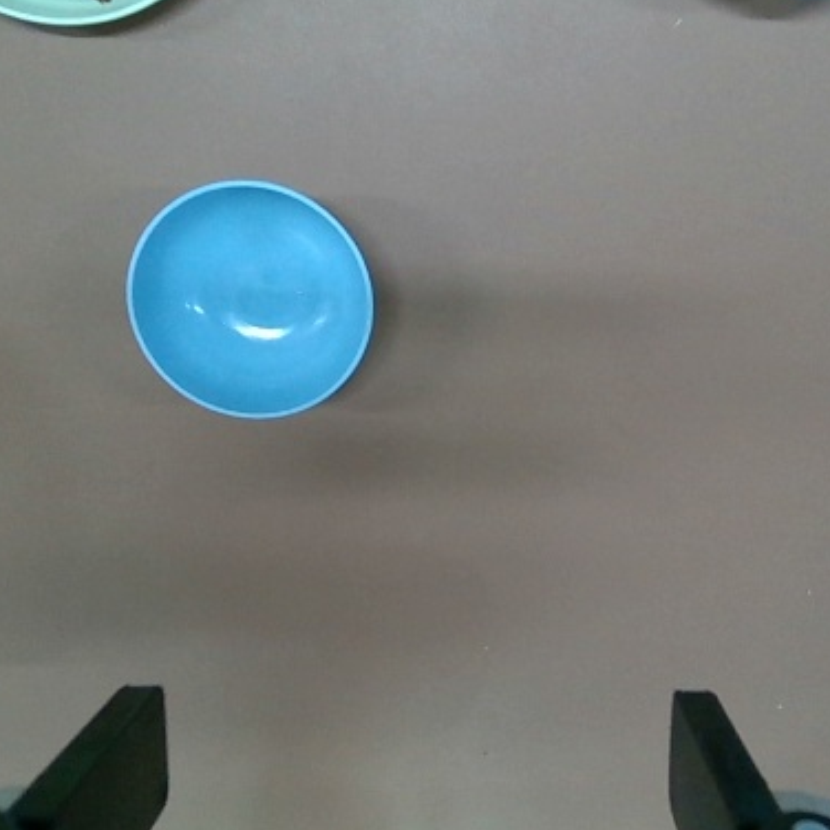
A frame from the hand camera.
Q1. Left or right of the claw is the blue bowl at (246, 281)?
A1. left

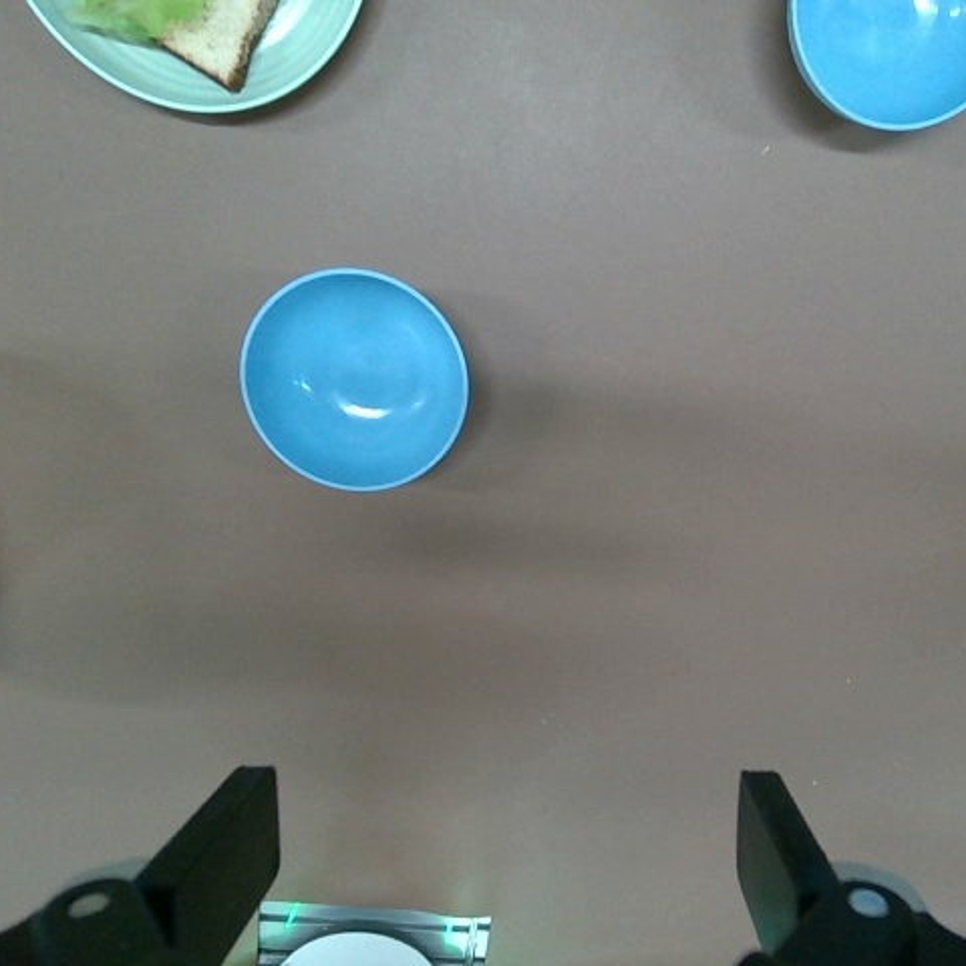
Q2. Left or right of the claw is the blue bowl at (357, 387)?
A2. left

